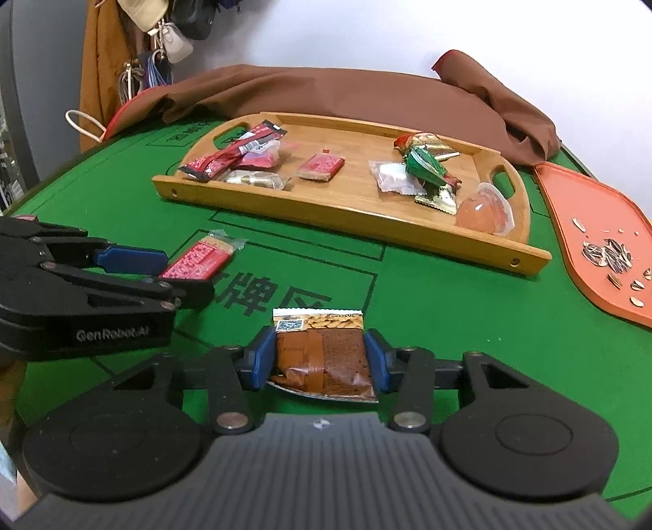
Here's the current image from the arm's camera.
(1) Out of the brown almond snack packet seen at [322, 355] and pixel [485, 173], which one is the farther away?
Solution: pixel [485, 173]
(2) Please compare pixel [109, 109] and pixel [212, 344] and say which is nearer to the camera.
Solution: pixel [212, 344]
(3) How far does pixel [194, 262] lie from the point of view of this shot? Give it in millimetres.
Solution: 207
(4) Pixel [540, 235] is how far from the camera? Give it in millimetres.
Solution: 265
